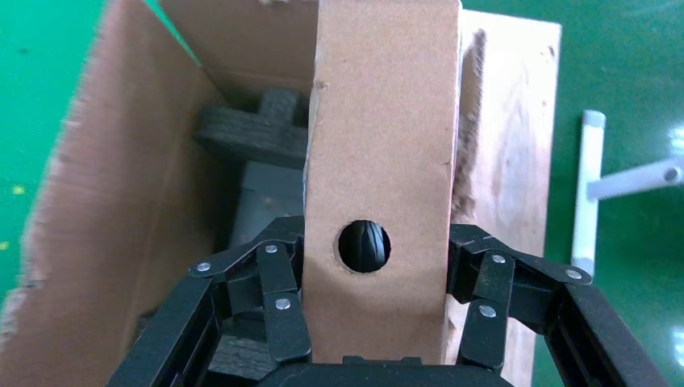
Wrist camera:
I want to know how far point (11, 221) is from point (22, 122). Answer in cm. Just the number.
13.8

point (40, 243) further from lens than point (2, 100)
No

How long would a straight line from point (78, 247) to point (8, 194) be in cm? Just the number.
31.2

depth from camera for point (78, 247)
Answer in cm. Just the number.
29.0

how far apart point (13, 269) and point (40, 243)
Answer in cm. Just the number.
31.7

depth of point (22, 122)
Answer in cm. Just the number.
48.9

